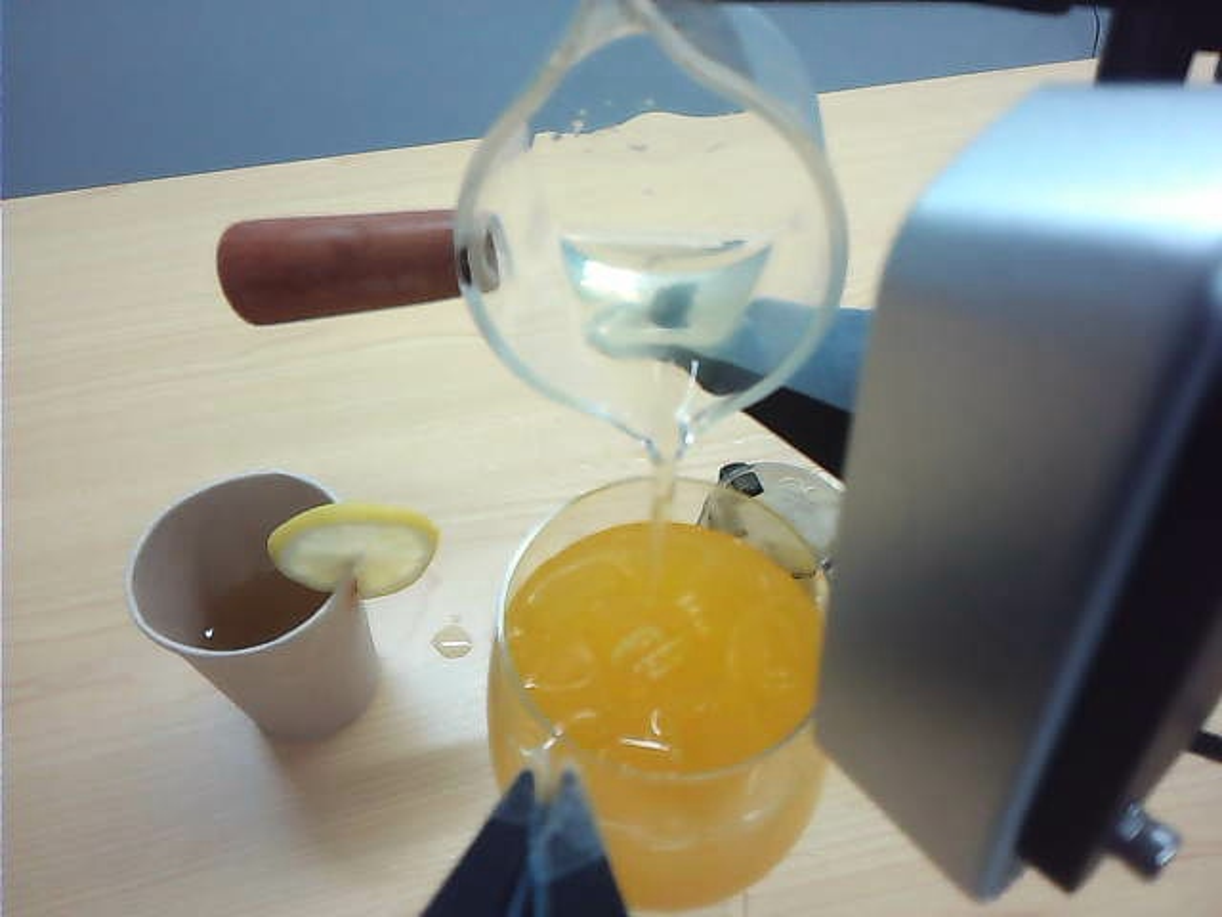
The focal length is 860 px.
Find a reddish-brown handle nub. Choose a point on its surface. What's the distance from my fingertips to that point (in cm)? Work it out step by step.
Where the fingertips would meet: pixel (542, 808), depth ≈ 9.5 cm
Reddish-brown handle nub: pixel (291, 268), depth ≈ 15.1 cm
Ahead = object depth − fingertip depth = 15.1 − 9.5 = 5.6 cm
Right of the fingertips ≈ -4.9 cm
Down from the fingertips ≈ -7.1 cm
Total distance = √(ahead² + right² + down²) = √(5.6² + (-4.9)² + (-7.1)²) = 10.3 cm
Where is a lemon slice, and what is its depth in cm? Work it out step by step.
Location: (375, 545)
Edges: (270, 536), (431, 559)
Apparent span = √((431 − 270)² + (559 − 536)²) = 163 px
Real span ≈ 5.2 cm
Depth = focal length × real span / apparent span = 860 × 5.2 / 163 = 27.4 cm
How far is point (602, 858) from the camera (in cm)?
8.0
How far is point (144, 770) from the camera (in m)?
0.343
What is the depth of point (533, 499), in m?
0.431
